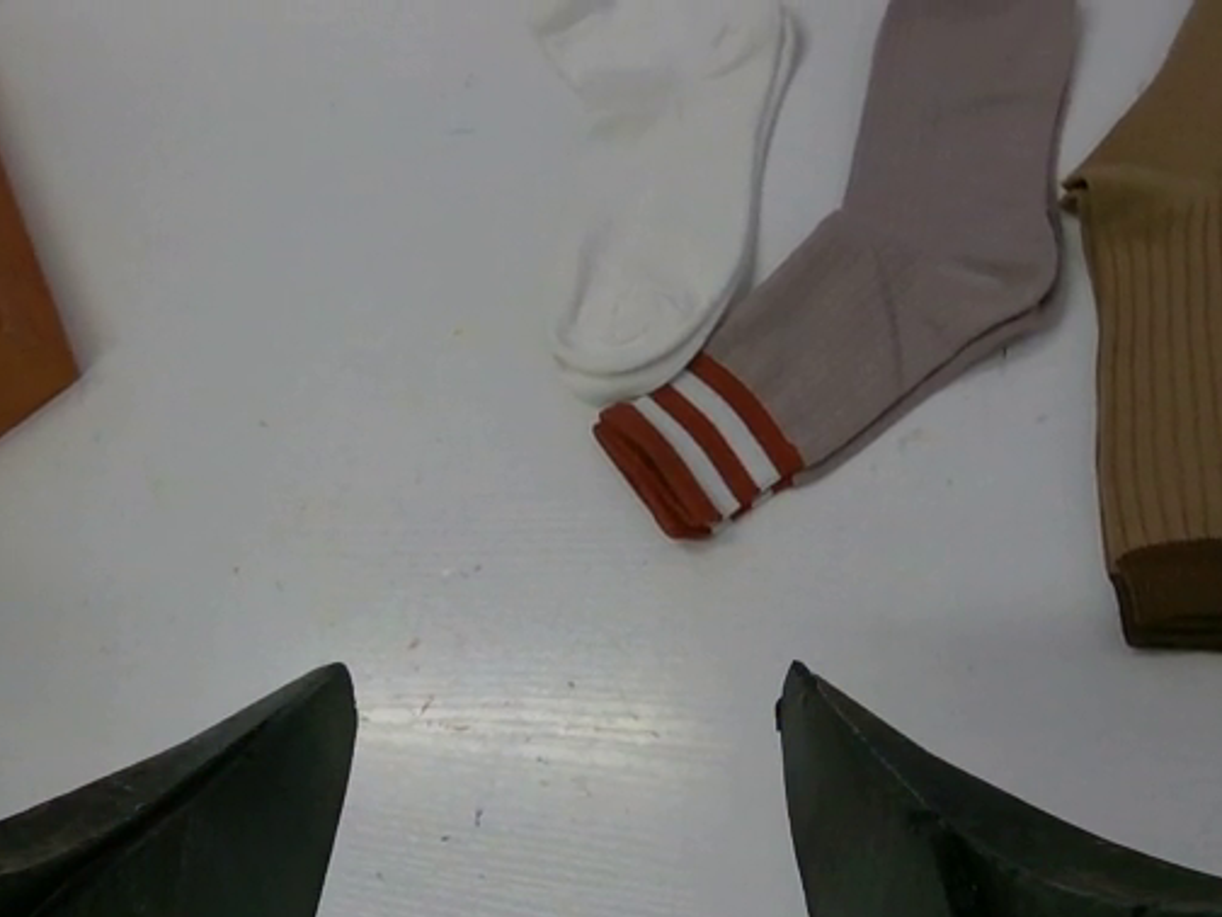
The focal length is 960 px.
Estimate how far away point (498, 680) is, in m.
0.386
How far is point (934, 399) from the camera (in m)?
0.368
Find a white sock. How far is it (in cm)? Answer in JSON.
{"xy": [677, 78], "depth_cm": 45.2}
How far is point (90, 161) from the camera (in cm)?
56.8
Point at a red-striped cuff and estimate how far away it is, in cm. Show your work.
Position in the image: (699, 447)
Edges: (636, 490), (758, 402)
Apparent size = sqrt((758 - 636)**2 + (490 - 402)**2) = 150 px
Actual size ~ 6.0 cm
Depth = focal length * actual size / apparent size = 960 * 6.0 / 150 = 38.4 cm
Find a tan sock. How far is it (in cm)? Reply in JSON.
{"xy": [1203, 200], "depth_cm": 34.8}
